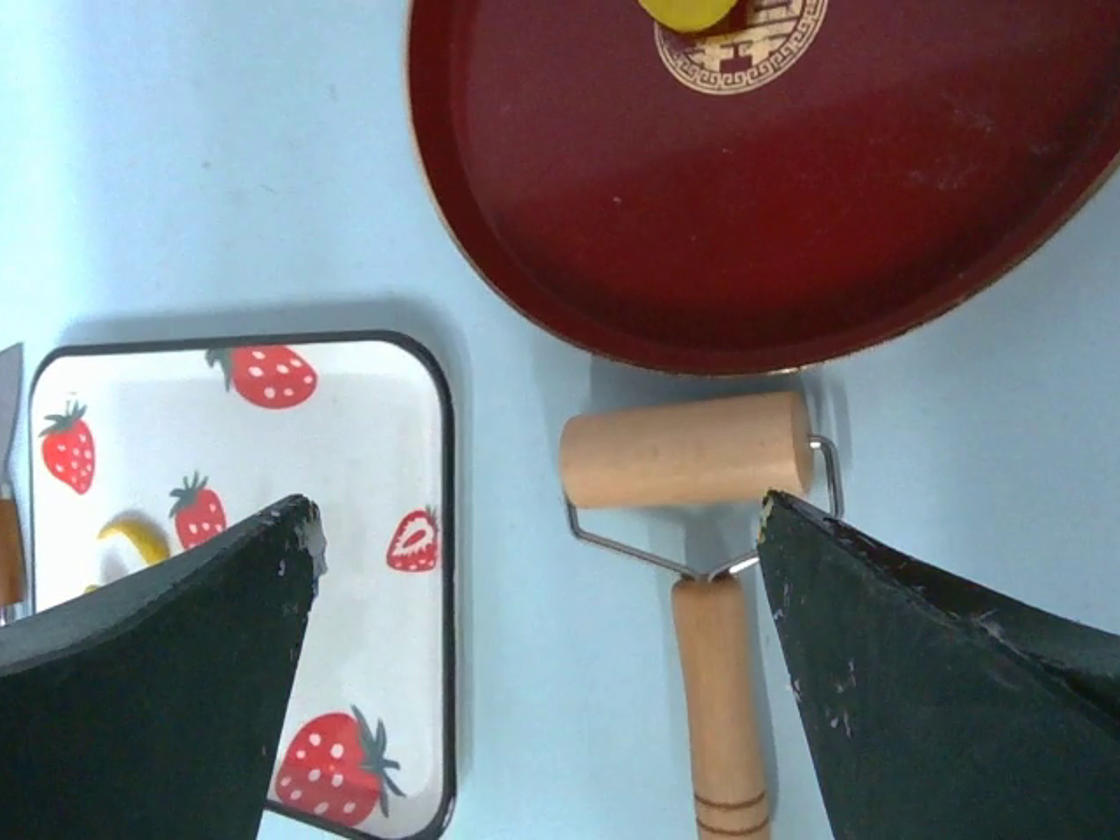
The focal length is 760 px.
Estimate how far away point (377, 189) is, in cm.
39.3
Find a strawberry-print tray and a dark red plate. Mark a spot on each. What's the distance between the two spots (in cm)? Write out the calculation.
Strawberry-print tray: at (186, 429), depth ≈ 46.5 cm
Dark red plate: at (737, 196), depth ≈ 30.3 cm
Gap in the image plane ≈ 31.4 cm
Depth gap = 46.5 - 30.3 = 16.2 cm
Total distance = √(gap in the image plane² + depth gap²) = √(31.4² + 16.2²) = 35.3 cm
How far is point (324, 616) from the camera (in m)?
0.417
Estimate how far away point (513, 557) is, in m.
0.362
